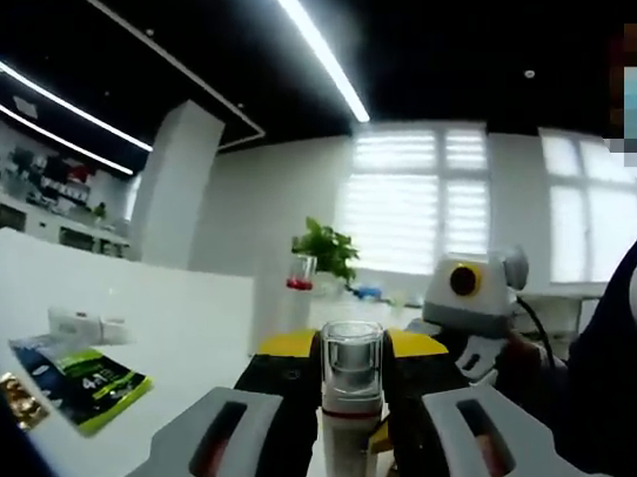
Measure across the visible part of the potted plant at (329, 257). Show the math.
Real span ≈ 39.0 cm
Opposite edges: (307, 219), (346, 287)
Apparent span = √((346 - 307)² + (287 - 219)²) = 78 px
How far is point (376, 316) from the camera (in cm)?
82.7
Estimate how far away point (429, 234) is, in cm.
243.0
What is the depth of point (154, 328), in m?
0.279
